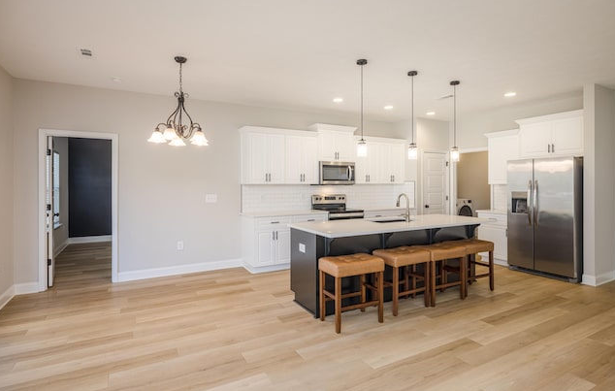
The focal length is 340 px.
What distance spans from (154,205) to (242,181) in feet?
4.46

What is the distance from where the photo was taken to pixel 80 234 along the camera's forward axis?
8.22 meters

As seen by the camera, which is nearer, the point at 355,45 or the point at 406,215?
the point at 355,45

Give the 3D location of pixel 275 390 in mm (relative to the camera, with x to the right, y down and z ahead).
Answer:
(-216, 1296, 2248)

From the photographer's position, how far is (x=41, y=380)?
7.76 feet

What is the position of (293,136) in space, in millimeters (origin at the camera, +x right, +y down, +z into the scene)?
(-241, -1009, 5769)

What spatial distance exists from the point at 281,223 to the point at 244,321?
2146mm

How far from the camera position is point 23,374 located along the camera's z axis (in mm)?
2431

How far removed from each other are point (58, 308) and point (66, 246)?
4649 mm

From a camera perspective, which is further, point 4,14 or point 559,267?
point 559,267

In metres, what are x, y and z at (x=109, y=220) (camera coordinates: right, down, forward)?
(-4.96, 0.63, 8.46)

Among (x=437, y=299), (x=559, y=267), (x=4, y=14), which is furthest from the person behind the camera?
(x=559, y=267)

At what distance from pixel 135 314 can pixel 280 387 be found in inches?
82.4

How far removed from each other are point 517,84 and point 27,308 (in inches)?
261

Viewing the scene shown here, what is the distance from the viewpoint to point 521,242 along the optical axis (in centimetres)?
519

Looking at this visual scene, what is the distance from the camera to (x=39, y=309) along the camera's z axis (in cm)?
371

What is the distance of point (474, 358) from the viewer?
2.64 metres

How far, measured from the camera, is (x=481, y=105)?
225 inches

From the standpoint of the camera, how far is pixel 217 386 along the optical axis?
2.29 metres

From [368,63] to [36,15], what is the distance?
120 inches

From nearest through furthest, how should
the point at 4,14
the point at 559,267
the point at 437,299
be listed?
the point at 4,14 < the point at 437,299 < the point at 559,267

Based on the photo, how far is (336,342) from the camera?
9.62 ft

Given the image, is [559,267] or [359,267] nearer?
[359,267]
